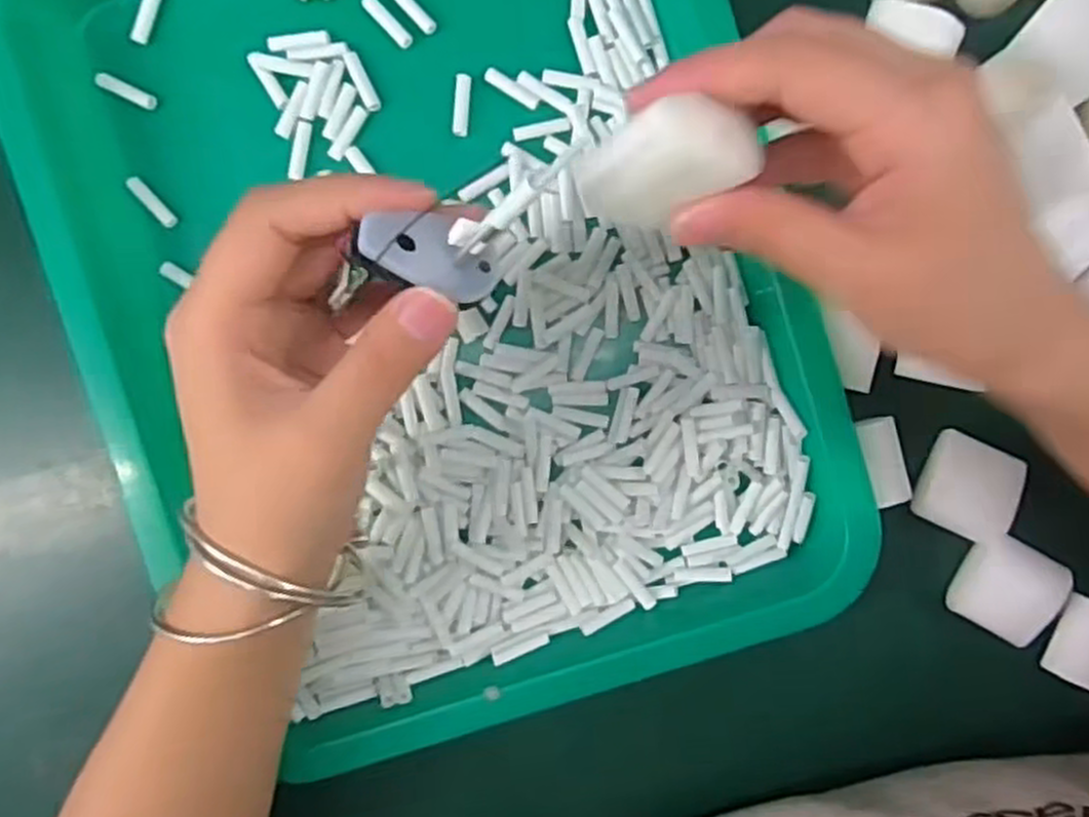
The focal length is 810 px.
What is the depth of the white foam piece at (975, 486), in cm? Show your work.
Opposite edges: (923, 467), (1018, 510)
True span ≈ 4.1 cm
Apparent span = √((1018 - 923)² + (510 - 467)²) = 104 px
Depth = focal length × true span / apparent span = 810 × 4.1 / 104 = 31.9 cm
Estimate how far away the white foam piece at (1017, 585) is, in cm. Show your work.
Opposite edges: (961, 562), (1059, 617)
True span ≈ 4.4 cm
Apparent span = √((1059 - 961)² + (617 - 562)²) = 112 px
Depth = focal length × true span / apparent span = 810 × 4.4 / 112 = 31.8 cm
